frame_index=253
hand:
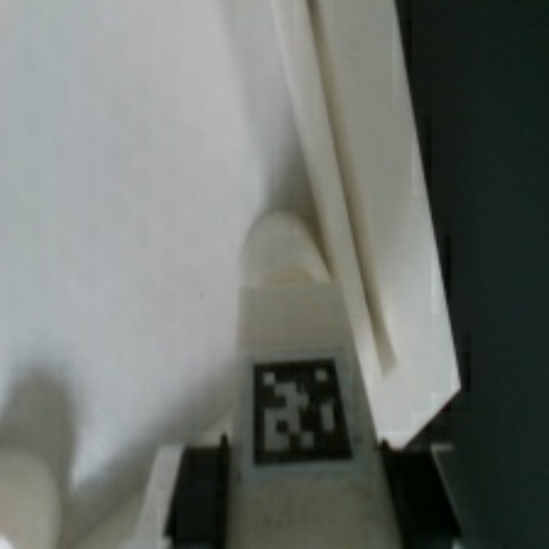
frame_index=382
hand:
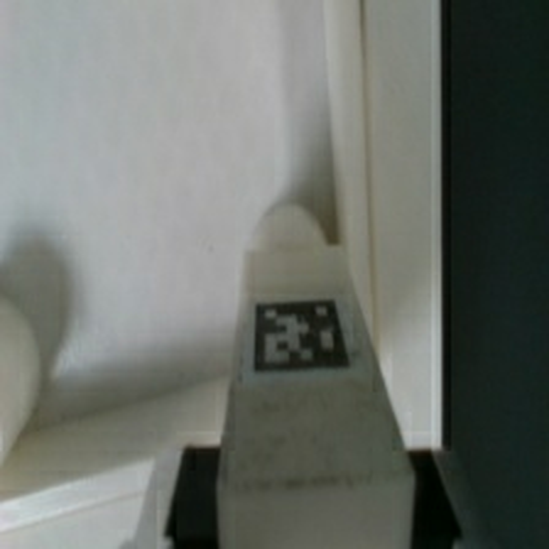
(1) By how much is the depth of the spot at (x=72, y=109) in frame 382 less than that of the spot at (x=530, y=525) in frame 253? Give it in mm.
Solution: 68 mm
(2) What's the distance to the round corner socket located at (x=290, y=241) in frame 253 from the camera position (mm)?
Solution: Around 136 mm
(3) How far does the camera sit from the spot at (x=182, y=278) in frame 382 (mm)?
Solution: Around 147 mm
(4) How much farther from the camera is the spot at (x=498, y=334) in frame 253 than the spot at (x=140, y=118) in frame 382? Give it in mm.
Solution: 39 mm
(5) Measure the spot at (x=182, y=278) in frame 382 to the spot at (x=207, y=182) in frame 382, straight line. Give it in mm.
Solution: Around 23 mm
